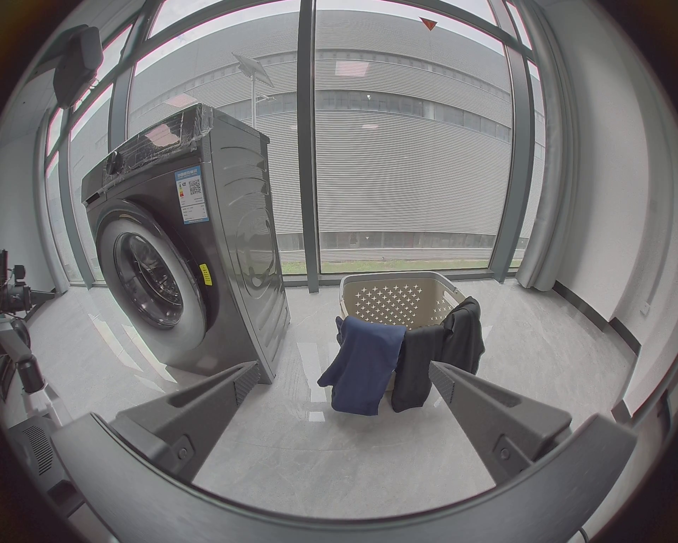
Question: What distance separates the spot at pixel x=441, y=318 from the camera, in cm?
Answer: 60.2 cm

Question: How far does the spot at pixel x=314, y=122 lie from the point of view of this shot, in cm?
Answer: 84.0 cm

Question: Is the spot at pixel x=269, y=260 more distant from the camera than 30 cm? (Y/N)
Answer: Y

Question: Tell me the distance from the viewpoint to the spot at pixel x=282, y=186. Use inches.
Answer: 38.3 in

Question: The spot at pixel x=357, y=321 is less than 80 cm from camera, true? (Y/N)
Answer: Y

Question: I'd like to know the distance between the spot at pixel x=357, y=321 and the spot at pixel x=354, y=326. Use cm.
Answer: 1.5 cm

